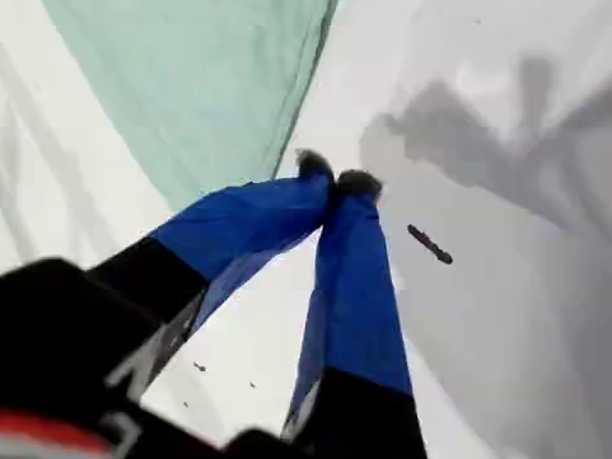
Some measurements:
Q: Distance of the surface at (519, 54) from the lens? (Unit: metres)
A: 0.153
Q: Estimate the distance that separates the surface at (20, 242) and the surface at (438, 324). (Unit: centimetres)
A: 41.3
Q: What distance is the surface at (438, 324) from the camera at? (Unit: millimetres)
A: 189
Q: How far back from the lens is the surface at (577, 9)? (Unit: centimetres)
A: 14.1
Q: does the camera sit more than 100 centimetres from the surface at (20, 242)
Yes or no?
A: no
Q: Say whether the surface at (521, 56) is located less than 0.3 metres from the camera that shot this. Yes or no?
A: yes
